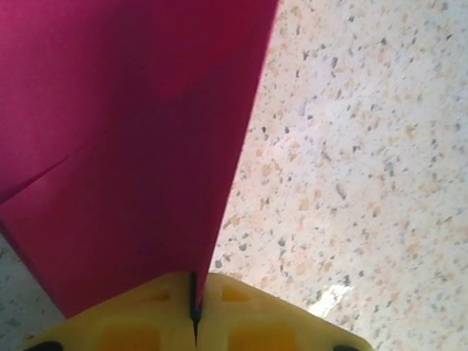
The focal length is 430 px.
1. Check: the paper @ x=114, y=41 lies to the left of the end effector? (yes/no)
yes
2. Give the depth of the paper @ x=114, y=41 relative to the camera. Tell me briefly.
Approximately 92 mm.
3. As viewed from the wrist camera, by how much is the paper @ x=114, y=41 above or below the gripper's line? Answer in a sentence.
Go 50 mm up.
